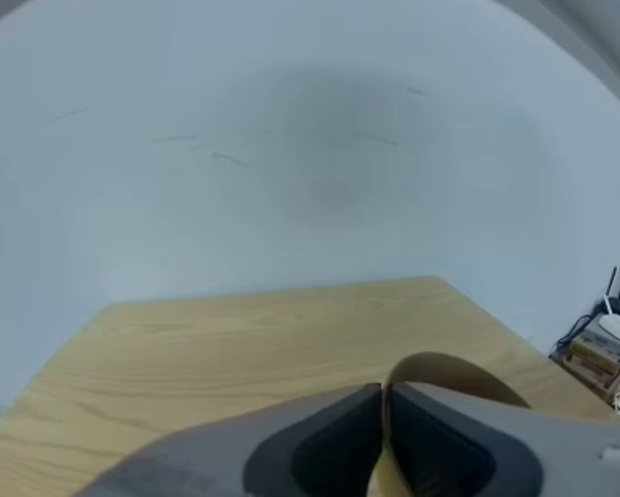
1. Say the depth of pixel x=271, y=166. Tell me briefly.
33.9 cm.
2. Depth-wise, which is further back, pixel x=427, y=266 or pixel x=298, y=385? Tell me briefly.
Pixel x=427, y=266 sits farther back.
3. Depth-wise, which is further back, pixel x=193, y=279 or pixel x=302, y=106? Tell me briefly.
Pixel x=193, y=279 is the farther one.
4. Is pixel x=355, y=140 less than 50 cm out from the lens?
yep
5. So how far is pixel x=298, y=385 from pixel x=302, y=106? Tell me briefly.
Around 34.3 cm.
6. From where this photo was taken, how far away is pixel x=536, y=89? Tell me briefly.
Roughly 31.2 cm.
